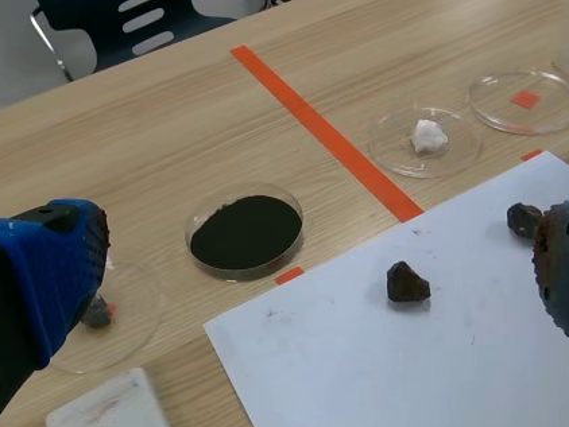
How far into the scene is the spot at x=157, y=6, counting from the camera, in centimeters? 122.2 centimeters, roughly.
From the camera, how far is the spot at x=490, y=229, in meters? It's roughly 0.368 meters from the lens.
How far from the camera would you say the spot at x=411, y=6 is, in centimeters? The spot at x=411, y=6 sits about 61.6 centimeters away.
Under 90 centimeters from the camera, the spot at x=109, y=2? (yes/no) No
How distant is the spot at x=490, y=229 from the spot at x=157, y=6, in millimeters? Close to 1077 millimeters.
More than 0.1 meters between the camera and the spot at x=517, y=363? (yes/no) Yes
